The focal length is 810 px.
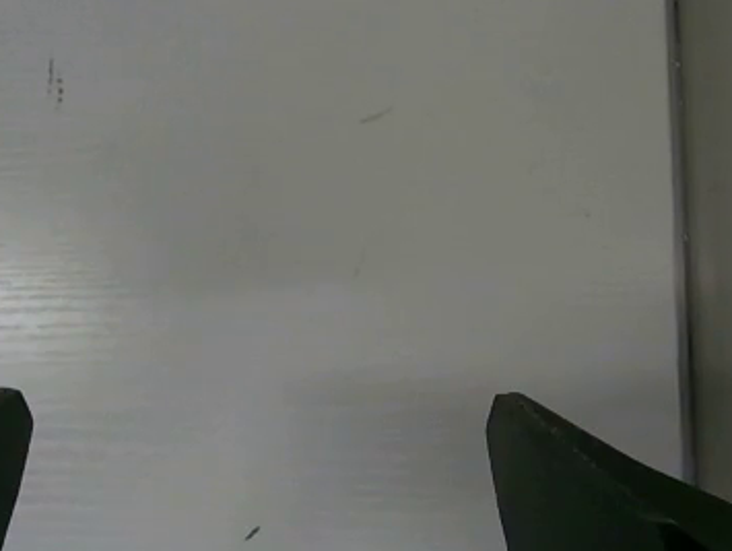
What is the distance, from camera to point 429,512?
29.7cm

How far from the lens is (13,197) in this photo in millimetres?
288

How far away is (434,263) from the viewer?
30.2cm

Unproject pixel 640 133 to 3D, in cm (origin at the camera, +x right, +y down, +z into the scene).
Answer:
(10.1, -5.2, 31.2)

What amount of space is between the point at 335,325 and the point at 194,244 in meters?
0.059

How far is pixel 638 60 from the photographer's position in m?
0.313

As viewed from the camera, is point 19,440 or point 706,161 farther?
point 706,161

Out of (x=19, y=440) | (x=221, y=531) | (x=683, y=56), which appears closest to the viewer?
(x=19, y=440)

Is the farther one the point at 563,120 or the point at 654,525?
the point at 563,120

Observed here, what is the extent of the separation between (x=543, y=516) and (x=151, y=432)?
19.9 centimetres

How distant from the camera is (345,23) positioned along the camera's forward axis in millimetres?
303

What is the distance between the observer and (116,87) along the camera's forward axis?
0.963ft

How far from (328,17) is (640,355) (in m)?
0.170

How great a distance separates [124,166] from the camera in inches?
11.51

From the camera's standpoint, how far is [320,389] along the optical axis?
0.968ft

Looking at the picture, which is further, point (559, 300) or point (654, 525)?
point (559, 300)

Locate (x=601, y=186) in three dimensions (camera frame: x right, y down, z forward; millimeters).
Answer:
(86, -33, 309)

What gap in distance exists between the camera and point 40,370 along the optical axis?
0.285m

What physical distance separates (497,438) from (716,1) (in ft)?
0.760

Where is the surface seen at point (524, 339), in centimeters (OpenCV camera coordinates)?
(5.8, 2.4, 30.3)

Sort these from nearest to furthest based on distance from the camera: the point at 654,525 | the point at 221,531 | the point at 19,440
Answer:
the point at 654,525
the point at 19,440
the point at 221,531

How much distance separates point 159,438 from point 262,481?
41mm

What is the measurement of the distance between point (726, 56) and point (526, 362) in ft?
0.431
